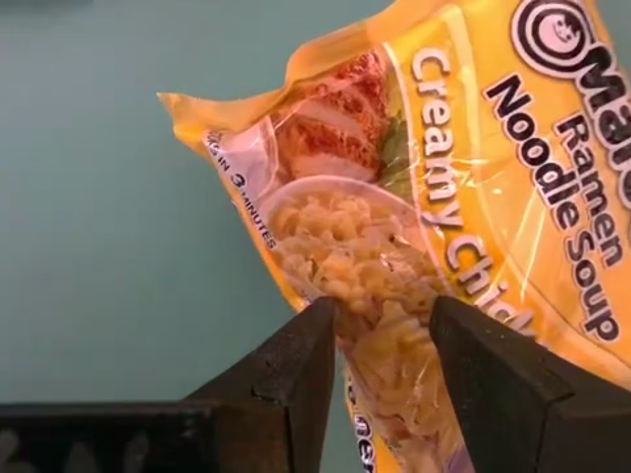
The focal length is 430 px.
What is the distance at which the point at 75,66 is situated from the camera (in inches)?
5.81

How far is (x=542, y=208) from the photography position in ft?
0.332

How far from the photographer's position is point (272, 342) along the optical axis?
80 mm

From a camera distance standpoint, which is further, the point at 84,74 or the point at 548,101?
the point at 84,74

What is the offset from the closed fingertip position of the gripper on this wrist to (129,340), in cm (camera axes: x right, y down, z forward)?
(-8.4, 1.7, 4.7)

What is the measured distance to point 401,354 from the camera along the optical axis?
0.345 ft

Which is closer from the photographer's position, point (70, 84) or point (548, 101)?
point (548, 101)

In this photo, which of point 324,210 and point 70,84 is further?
point 70,84

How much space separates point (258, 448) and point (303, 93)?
83 mm

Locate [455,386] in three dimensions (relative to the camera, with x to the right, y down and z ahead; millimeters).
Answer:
(31, 33, 90)

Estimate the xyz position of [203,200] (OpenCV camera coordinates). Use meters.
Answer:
(-0.038, -0.012, 0.150)

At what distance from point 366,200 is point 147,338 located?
0.319 feet

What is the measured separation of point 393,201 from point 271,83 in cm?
6.8

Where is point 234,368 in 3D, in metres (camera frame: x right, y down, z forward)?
(-0.013, 0.021, 0.069)

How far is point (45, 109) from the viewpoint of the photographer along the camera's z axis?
0.151m

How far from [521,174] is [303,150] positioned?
0.054 meters

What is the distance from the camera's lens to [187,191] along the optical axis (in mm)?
147

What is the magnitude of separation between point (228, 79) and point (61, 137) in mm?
61

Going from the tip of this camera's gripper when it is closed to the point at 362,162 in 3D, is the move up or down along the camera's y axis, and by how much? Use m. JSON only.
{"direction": "up", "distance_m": 0.039}

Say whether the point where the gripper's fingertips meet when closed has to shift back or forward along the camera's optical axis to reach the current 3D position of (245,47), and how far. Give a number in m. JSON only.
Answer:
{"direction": "forward", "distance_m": 0.033}

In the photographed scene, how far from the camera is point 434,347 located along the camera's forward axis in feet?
0.345

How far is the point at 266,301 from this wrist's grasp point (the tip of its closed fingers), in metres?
0.055

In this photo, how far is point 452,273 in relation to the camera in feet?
0.340

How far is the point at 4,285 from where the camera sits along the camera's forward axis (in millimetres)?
159

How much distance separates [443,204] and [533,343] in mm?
40
